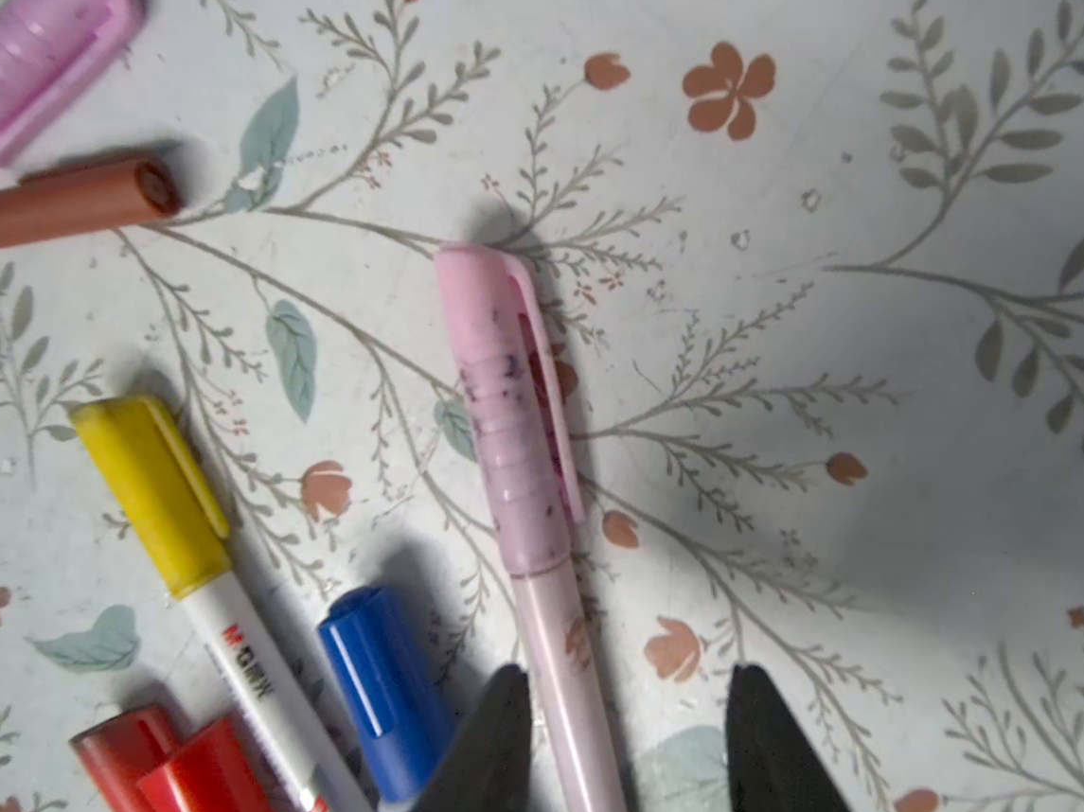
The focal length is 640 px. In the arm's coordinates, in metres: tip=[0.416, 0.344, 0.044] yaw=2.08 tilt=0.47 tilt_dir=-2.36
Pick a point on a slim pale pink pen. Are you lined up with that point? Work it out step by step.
Slim pale pink pen: at (575, 720)
Spot straight below the gripper: (648, 611)
Offset right in the picture ~ -0.013 m
Offset up in the picture ~ -0.017 m
Picture right, in the arm's axes = (cos(yaw), sin(yaw)) = (cos(2.08), sin(2.08)) = (-0.487, 0.873)
Picture up, in the arm's axes = (-sin(yaw), cos(yaw)) = (-0.873, -0.487)
Move = offset right * picture right + offset up * picture up = -0.013 * (-0.487, 0.873) + (-0.017) * (-0.873, -0.487) = (0.021, -0.003) m
New position = tip + move = (0.416, 0.344) + (0.021, -0.003) = (0.437, 0.341) m
Distance to move = sqrt(0.021**2 + (-0.003)**2) = 0.021 m
Lined up (within 0.02 m)? 0.021 >= 0.02, so no
